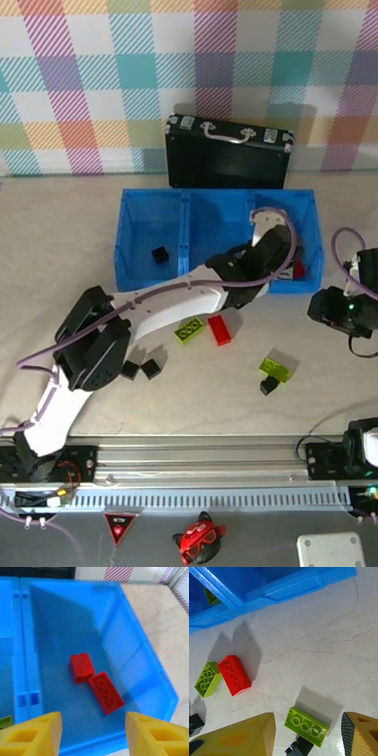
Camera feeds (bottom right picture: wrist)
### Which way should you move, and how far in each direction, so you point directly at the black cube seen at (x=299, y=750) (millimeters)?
Left by 11 mm and down by 145 mm.

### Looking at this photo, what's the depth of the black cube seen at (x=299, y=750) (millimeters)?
233 mm.

